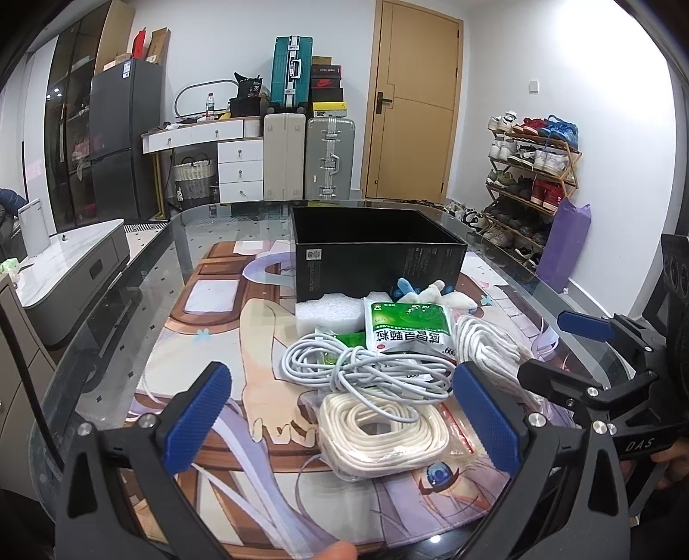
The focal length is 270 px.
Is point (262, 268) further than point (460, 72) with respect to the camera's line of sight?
No

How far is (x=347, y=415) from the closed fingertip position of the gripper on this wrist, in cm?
4.8

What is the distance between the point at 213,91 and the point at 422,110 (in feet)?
6.231

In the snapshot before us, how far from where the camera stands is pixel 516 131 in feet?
3.983

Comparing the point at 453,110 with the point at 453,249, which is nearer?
the point at 453,249

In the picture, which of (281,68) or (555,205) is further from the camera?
(281,68)

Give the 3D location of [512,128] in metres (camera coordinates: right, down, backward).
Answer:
(1.110, -1.036, -1.241)

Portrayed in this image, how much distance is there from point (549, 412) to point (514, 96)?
91.06 inches

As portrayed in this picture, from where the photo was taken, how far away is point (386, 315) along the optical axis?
0.712 feet

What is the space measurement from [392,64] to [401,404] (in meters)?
2.669

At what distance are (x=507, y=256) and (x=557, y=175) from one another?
45.51 inches

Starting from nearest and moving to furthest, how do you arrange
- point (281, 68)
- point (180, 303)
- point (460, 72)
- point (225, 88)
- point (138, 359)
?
point (138, 359) < point (180, 303) < point (281, 68) < point (225, 88) < point (460, 72)

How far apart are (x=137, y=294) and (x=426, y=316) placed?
1.096 feet

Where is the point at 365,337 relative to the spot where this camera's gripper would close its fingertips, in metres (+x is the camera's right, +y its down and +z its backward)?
(0.018, 0.006, -0.077)

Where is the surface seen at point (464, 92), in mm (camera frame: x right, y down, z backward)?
(1224, -1947, -1920)

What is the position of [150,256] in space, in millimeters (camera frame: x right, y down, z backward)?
(-323, -50, -356)

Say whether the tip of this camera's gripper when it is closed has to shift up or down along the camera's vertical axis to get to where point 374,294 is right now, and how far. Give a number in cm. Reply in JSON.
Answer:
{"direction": "up", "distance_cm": 2.8}

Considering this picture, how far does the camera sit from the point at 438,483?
122 millimetres

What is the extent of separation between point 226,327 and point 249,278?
8.9cm

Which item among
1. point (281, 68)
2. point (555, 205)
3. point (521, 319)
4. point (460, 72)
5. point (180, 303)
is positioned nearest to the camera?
point (180, 303)

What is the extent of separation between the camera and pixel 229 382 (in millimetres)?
101

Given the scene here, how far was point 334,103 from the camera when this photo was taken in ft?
5.337

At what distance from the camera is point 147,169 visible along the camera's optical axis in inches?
61.52

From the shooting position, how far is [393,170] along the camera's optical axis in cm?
237.2

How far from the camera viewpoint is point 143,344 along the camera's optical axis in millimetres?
194

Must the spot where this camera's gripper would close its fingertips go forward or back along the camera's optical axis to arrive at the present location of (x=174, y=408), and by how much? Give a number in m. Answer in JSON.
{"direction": "back", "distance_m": 0.063}

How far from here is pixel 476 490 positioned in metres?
0.114
